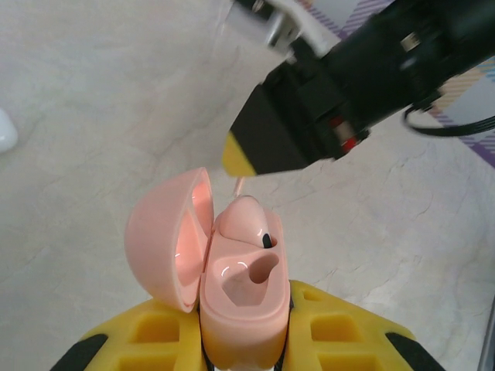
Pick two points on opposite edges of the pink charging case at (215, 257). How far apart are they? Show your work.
Real size ~ 4.3 cm
Opposite edges: (153, 189), (285, 333)
Size in the image = sqrt((285 - 153)**2 + (333 - 189)**2) = 195 px
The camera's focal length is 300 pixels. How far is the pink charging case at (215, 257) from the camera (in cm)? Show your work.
Distance = focal length * real size / size in the image = 300 * 4.3 / 195 = 6.6 cm
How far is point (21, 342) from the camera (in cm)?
18.9
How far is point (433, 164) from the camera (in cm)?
45.4
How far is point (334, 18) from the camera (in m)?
0.64
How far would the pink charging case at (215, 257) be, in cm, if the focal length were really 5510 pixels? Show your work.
Distance = focal length * real size / size in the image = 5510 * 4.3 / 195 = 121.5 cm
